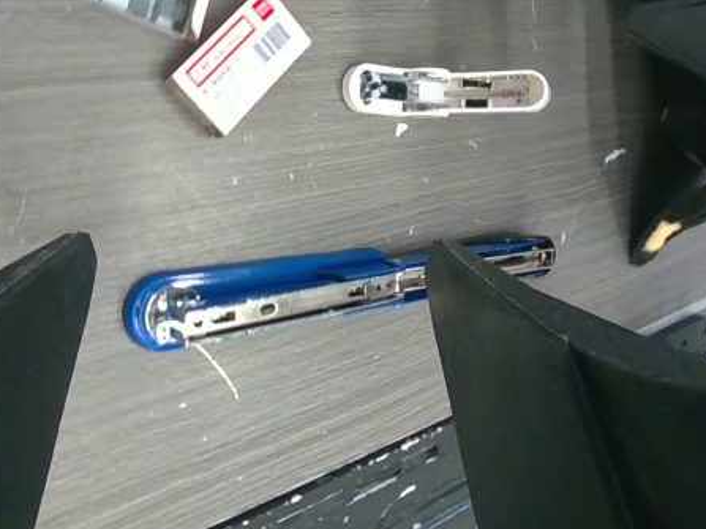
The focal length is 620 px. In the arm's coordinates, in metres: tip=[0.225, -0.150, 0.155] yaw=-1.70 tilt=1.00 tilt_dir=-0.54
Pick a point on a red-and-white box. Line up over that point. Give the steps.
Red-and-white box: pixel (226, 76)
Spot straight below the gripper: (83, 213)
Error right in the picture ≈ 0.059 m
Error up in the picture ≈ 0.064 m
Picture right, in the arm's axes = (cos(yaw), sin(yaw)) = (cos(-1.70), sin(-1.70)) = (-0.129, -0.992)
Picture up, in the arm's axes = (-sin(yaw), cos(yaw)) = (0.992, -0.129)
Move = error right × picture right + error up × picture up = 0.059 × (-0.129, -0.992) + 0.064 × (0.992, -0.129) = (0.056, -0.067) m
Target = tip + move = (0.225, -0.150) + (0.056, -0.067) = (0.281, -0.217) m
Length of the move = √(0.056² + (-0.067)²) = 0.087 m
Lined up before moving (within 0.02 m)? 0.087 ≥ 0.02, so no
